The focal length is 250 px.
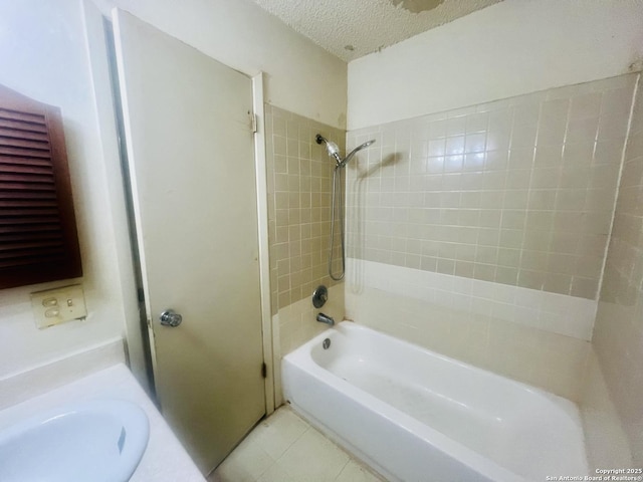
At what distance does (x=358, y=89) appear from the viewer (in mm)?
1658

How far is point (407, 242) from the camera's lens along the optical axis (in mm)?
1595

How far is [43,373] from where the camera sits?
2.51 ft

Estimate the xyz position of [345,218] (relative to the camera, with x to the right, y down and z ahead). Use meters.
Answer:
(0.18, -0.17, 1.83)

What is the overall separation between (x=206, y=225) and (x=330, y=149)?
2.75ft

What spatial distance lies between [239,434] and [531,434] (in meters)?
1.47

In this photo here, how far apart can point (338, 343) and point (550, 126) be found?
1.72 metres

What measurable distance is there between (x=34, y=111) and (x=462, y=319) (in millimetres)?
1979

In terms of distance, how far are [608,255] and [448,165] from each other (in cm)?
78

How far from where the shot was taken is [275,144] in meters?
1.30

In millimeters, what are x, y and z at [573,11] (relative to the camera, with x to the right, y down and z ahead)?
(1050, -957, 1024)

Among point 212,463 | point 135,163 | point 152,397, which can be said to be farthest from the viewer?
point 212,463

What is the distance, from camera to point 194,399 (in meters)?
1.10

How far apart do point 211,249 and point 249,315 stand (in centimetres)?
44

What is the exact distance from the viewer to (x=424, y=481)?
3.25ft

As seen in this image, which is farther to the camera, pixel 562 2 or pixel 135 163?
pixel 562 2

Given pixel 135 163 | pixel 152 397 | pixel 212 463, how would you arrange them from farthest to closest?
1. pixel 212 463
2. pixel 152 397
3. pixel 135 163

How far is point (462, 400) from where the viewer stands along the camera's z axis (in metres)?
1.45

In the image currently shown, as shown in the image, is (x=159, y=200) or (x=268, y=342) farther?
(x=268, y=342)

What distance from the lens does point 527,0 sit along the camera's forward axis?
1101 mm

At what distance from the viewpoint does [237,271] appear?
1216 mm

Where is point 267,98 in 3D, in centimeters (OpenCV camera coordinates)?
(-27, -72, 125)

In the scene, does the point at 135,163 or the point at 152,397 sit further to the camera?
the point at 152,397
